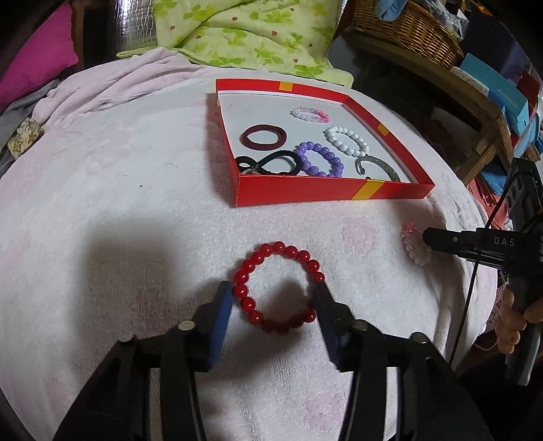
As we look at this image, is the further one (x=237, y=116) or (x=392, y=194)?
(x=237, y=116)

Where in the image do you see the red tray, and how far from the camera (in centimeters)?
[305,195], 16.8 centimeters

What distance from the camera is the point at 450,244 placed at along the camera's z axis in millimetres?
148

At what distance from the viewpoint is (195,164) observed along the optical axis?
18.6 centimetres

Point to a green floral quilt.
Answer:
(244, 30)

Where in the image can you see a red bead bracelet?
(277, 286)

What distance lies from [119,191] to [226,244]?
118mm

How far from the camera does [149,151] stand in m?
0.187

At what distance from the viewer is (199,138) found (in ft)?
0.691

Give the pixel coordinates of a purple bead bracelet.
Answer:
(319, 159)

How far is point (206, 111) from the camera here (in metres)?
0.249

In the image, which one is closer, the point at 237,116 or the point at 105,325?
the point at 105,325

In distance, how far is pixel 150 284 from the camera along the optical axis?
118 mm

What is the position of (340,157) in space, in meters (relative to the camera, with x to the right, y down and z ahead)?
(0.082, -0.089, 0.226)

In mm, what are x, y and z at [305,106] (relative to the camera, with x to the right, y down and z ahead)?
(59, -213, 300)

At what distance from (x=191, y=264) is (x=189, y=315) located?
0.036 meters

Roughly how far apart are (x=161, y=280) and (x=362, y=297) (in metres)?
0.143

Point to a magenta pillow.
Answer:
(34, 61)

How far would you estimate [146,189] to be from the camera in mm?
159

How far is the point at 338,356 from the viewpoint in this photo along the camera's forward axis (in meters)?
0.069

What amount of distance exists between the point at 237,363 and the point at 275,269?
0.223 ft

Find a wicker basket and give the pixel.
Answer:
(407, 27)

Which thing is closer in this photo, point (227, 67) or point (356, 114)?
point (356, 114)
